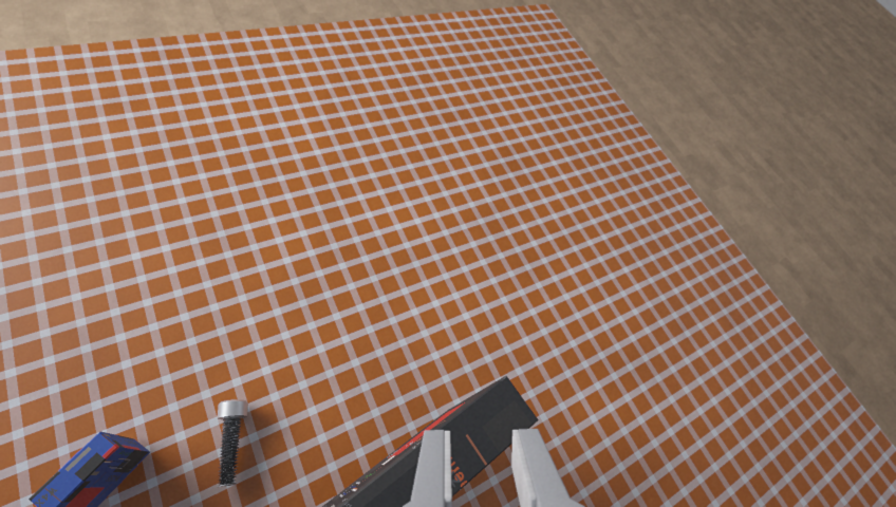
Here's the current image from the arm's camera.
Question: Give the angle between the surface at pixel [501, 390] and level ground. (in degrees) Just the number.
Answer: 1

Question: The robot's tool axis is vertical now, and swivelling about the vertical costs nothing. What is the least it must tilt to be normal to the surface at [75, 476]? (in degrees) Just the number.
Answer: 0

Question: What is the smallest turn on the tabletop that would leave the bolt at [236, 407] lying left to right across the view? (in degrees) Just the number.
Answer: 83

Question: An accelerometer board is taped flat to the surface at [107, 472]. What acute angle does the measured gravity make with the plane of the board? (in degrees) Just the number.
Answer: 0

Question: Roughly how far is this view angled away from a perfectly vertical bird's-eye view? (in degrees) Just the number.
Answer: 31

